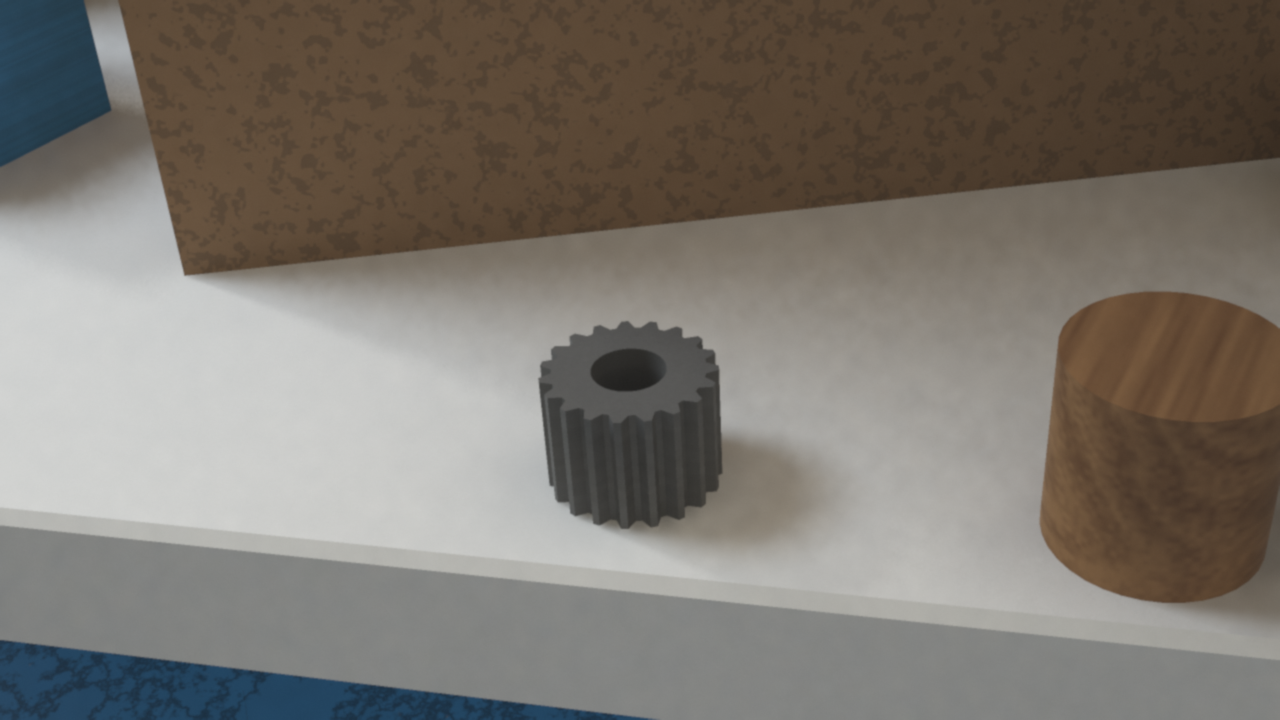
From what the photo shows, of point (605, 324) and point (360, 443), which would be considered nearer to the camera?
point (360, 443)

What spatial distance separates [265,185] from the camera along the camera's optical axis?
314mm

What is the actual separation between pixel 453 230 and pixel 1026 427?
4.73 inches

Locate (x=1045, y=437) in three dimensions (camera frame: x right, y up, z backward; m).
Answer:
(0.065, -0.012, -0.265)

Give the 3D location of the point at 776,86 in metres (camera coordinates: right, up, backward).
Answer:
(0.026, 0.052, -0.316)

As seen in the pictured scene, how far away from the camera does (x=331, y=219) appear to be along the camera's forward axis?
319 millimetres

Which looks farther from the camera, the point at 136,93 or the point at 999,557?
the point at 136,93

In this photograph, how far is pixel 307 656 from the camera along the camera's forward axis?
0.870ft

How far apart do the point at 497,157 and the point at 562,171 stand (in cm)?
1.3

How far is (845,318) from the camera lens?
297 mm

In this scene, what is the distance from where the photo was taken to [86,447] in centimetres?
27.6

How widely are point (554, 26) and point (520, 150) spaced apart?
2.6cm

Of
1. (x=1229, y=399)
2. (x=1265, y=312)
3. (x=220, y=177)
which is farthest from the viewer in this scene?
(x=220, y=177)

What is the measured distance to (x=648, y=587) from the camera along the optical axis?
0.793 feet

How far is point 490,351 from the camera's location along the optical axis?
294mm

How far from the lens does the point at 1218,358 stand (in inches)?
8.88

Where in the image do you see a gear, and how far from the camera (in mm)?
(632, 432), 243 mm

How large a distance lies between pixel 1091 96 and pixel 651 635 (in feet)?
0.493
